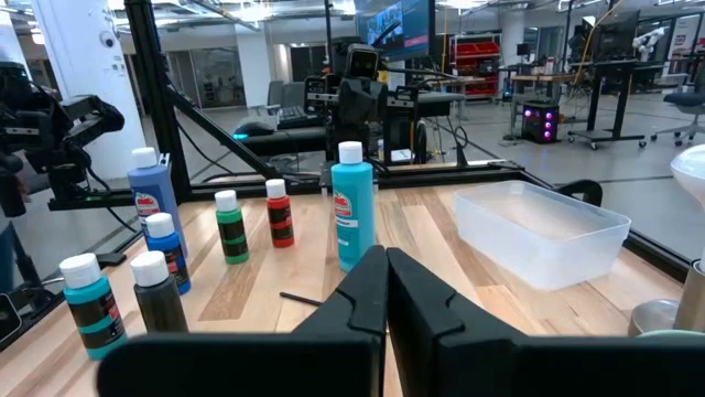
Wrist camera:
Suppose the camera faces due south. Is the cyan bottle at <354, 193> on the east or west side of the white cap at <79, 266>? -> West
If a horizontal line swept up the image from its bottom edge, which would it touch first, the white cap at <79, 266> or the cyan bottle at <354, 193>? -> The white cap
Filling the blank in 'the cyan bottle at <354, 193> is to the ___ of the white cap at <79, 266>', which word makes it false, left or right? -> Left
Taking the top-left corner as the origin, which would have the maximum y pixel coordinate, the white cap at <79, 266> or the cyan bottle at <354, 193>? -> The white cap
